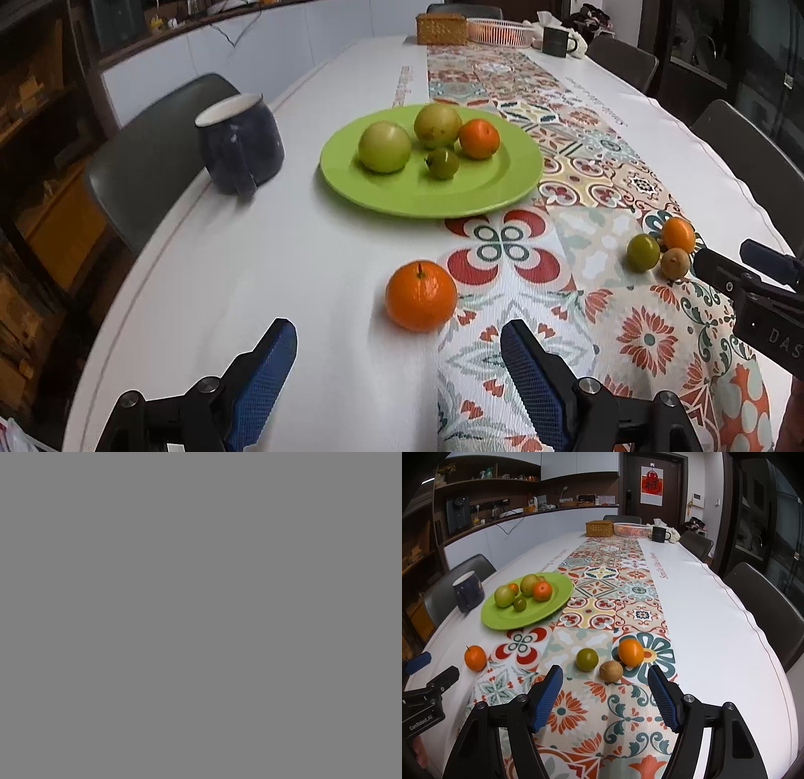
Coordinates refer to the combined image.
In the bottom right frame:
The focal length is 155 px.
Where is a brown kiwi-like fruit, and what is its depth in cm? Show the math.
Position in the image: (611, 670)
Edges: (599, 671), (623, 671)
Span in pixels = 623 − 599 = 24 px
Actual span ≈ 2.8 cm
Depth = focal length × actual span ÷ span in pixels = 155 × 2.8 ÷ 24 = 18.1 cm
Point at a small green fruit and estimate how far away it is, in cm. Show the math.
Position in the image: (587, 659)
Edges: (587, 648), (587, 672)
Span in pixels = 672 − 648 = 24 px
Actual span ≈ 3.0 cm
Depth = focal length × actual span ÷ span in pixels = 155 × 3.0 ÷ 24 = 19.4 cm
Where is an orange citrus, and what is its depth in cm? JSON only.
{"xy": [630, 651], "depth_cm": 18.4}
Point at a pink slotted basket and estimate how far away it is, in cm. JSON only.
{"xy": [632, 528], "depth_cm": 80.8}
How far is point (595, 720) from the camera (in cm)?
14.6
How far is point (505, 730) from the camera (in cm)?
12.3
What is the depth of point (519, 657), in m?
0.204
